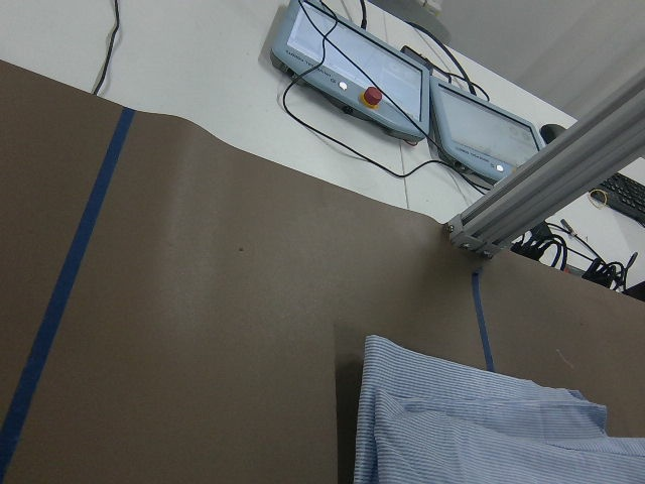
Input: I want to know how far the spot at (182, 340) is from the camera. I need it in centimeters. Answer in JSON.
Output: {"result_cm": 34.1}
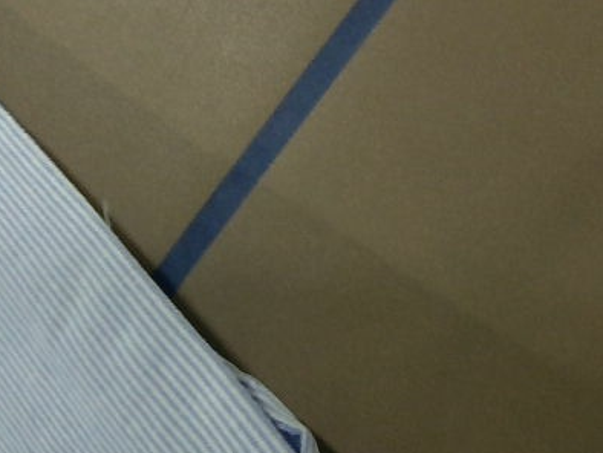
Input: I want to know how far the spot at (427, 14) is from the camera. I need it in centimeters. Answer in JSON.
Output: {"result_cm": 22.0}
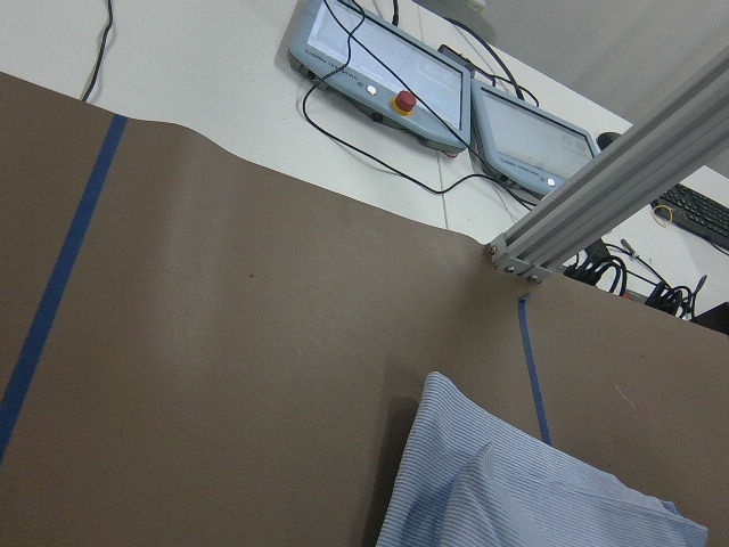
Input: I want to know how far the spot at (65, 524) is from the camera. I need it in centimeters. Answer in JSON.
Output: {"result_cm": 26.8}
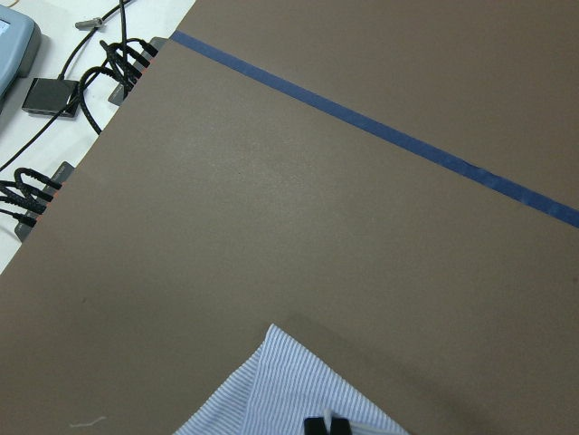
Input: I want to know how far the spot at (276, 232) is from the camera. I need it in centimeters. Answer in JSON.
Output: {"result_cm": 29.0}
